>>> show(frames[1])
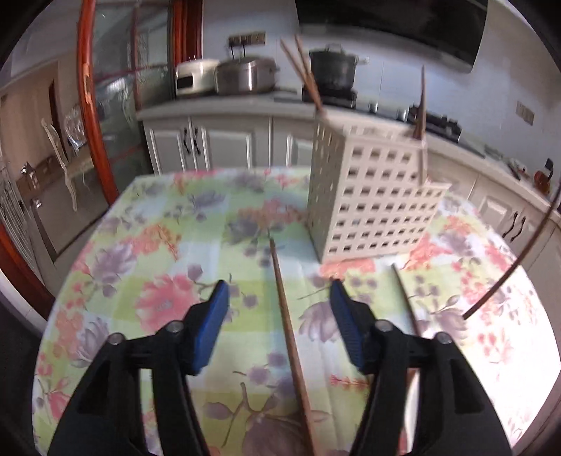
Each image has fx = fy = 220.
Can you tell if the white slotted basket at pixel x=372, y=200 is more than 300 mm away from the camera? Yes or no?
no
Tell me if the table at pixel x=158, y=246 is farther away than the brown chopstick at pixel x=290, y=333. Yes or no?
yes
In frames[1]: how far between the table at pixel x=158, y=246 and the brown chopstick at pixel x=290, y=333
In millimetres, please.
198
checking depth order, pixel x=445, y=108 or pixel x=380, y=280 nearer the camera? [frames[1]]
pixel x=380, y=280
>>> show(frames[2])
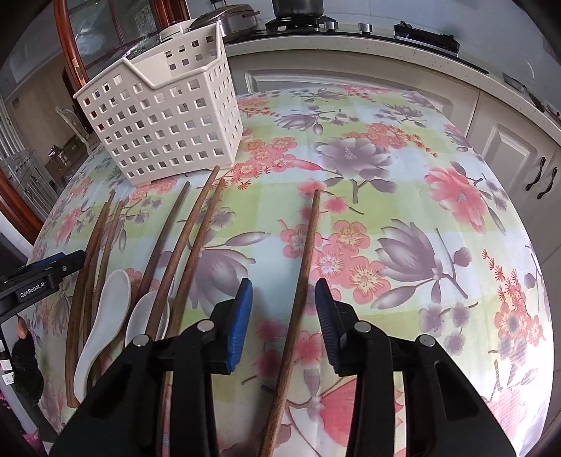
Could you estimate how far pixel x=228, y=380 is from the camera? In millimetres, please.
103
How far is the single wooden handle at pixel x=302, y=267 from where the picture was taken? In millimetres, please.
138
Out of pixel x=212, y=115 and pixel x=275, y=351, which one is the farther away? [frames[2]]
pixel x=212, y=115
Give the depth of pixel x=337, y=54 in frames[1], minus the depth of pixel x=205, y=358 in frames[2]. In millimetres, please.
533
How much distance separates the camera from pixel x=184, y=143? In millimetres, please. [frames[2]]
186
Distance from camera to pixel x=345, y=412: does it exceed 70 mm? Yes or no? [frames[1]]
yes
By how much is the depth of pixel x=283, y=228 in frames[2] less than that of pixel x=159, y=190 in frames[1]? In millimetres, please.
196
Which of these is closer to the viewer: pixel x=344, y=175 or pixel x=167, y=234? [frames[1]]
pixel x=344, y=175
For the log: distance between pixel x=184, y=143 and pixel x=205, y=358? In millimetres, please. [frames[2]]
189
